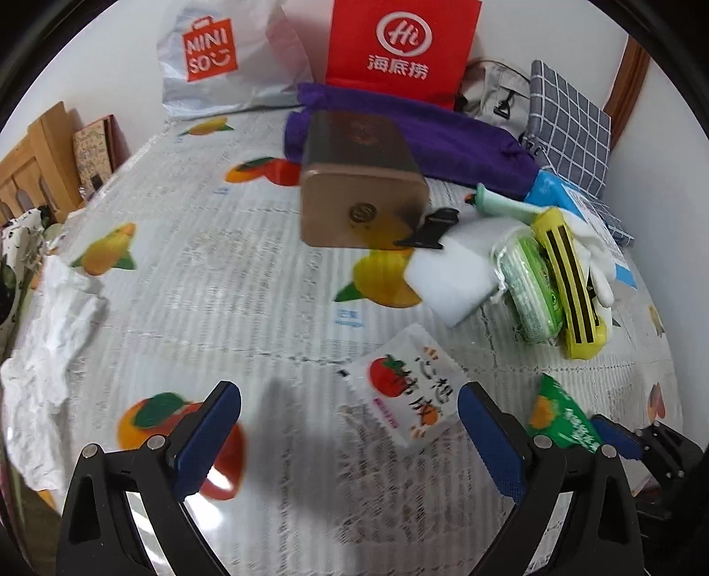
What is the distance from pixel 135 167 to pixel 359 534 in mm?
430

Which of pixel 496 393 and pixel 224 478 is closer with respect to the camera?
pixel 224 478

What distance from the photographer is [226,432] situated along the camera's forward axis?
9.0 centimetres

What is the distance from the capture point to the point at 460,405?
0.352 feet

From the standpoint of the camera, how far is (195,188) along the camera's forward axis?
216mm

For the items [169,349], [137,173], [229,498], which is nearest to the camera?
[229,498]

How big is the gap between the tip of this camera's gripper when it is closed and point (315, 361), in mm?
26

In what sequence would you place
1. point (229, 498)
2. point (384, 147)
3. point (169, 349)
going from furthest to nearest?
point (384, 147) > point (169, 349) > point (229, 498)

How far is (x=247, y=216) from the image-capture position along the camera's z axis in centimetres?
20.1

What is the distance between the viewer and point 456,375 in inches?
5.97

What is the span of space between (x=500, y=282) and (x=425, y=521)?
136mm

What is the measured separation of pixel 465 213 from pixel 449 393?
180mm

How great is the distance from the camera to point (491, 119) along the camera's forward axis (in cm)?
35.7

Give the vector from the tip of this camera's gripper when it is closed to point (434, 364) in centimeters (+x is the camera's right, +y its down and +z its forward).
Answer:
(4.9, -0.2, 2.1)

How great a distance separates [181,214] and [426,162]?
0.24 m

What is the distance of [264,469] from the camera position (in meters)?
0.11

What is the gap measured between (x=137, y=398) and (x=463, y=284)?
0.683 feet

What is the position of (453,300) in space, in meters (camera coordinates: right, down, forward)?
(0.063, -0.005, 0.159)

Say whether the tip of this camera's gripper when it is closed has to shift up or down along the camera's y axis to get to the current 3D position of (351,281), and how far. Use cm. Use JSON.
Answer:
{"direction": "up", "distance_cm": 5.2}

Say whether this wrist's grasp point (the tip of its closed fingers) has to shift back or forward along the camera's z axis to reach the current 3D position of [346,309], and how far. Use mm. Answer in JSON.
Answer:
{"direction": "forward", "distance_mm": 37}

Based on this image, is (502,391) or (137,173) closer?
(502,391)

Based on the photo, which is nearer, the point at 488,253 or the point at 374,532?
the point at 374,532

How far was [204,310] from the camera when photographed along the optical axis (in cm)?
15.3

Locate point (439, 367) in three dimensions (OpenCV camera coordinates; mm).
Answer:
(52, 35, 151)

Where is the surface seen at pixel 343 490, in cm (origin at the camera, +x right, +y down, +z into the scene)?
(-0.3, 9.1, 11.4)

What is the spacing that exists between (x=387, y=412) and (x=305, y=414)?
0.137 ft

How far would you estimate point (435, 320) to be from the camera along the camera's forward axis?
0.17 metres
